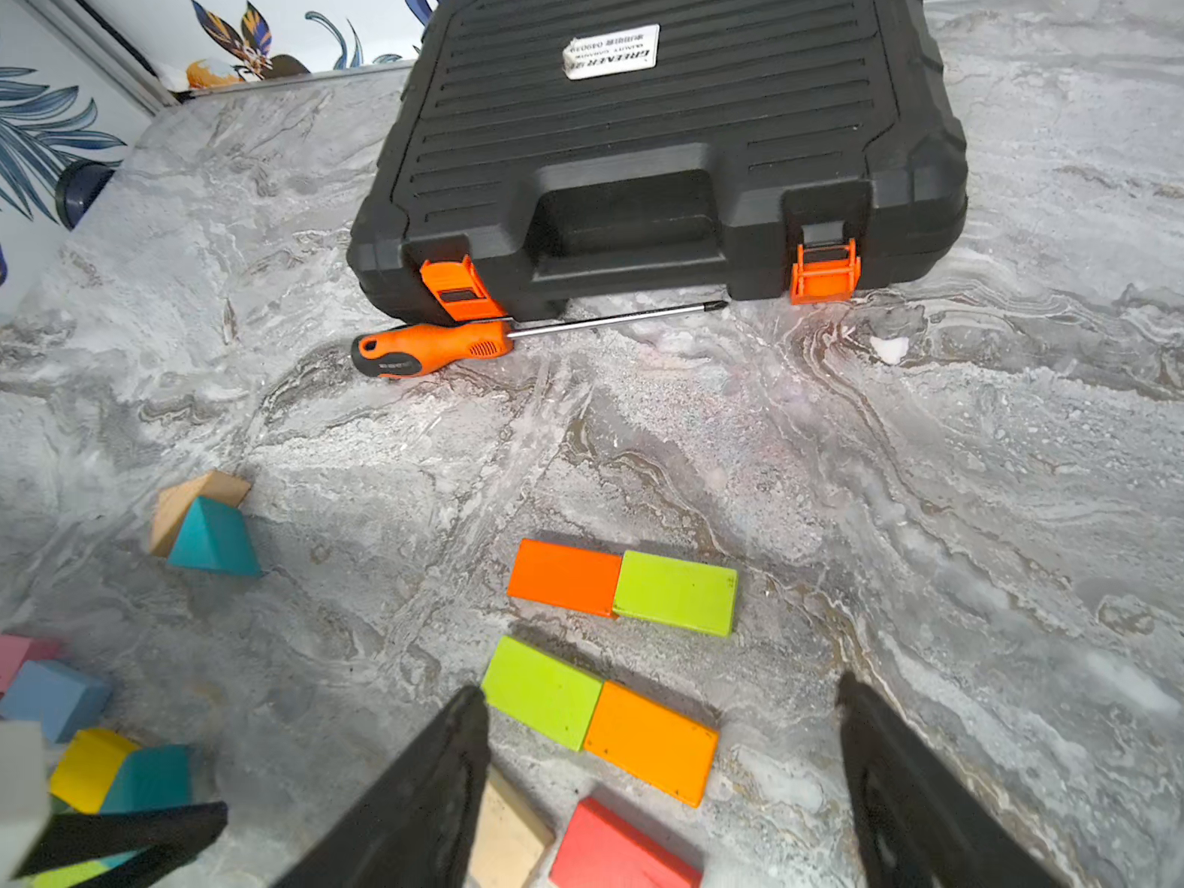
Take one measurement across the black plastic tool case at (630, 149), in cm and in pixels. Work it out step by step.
Real size ≈ 35.1 cm
Endpoints: (365, 197), (947, 92)
Size in pixels = √((947 - 365)² + (197 - 92)²) = 591 px
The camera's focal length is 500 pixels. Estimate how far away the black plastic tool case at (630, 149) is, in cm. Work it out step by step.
Distance from the camera = focal length × real size / size in pixels = 500 × 35.1 / 591 = 29.7 cm
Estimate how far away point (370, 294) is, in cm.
32.7
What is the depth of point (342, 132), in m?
0.511
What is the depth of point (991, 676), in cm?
22.8
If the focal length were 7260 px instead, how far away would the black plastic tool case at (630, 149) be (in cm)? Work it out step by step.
Distance from the camera = focal length × real size / size in pixels = 7260 × 35.1 / 591 = 431.2 cm
